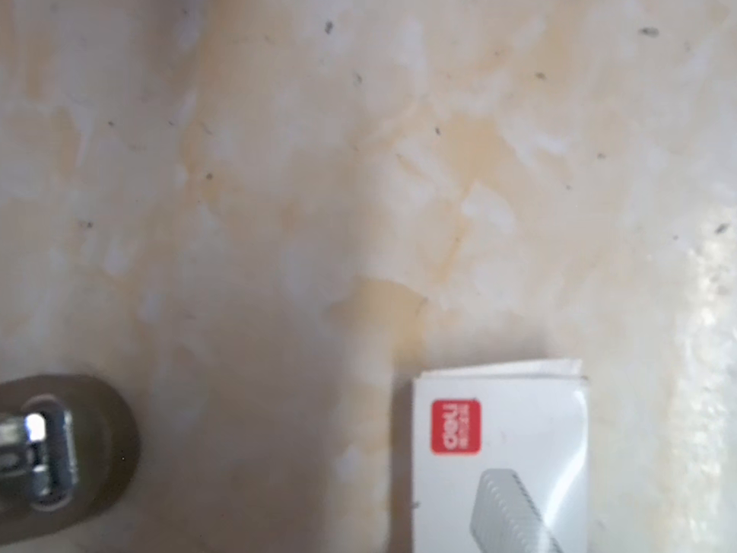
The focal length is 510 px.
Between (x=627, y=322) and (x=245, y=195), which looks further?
(x=245, y=195)

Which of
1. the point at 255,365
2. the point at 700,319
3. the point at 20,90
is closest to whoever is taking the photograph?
the point at 700,319

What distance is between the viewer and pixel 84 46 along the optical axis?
0.436 ft

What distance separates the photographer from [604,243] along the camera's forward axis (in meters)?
0.10

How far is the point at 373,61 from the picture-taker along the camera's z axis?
0.379 ft

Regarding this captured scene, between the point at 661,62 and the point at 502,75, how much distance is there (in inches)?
1.34

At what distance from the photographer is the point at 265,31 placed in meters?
0.12

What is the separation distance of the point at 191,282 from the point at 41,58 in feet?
0.19

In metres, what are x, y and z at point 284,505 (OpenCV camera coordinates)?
(-0.015, 0.042, 0.107)

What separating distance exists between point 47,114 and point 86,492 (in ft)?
0.25

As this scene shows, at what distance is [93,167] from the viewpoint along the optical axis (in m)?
0.13

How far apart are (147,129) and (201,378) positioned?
5.1 centimetres

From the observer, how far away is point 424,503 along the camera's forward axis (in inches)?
3.35

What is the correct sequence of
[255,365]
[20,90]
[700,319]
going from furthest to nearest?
1. [20,90]
2. [255,365]
3. [700,319]

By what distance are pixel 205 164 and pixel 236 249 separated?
19 millimetres

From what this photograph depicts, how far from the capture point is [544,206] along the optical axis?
0.332 ft

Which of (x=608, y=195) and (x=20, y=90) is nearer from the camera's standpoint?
(x=608, y=195)

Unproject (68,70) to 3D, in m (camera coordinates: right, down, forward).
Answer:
(-0.061, -0.041, 0.133)

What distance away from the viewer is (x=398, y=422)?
4.05 inches

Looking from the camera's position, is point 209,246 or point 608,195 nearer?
point 608,195

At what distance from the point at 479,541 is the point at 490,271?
0.05 meters

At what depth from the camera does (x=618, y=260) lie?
0.314ft

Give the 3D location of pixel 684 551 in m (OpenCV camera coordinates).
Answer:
(0.060, 0.049, 0.085)
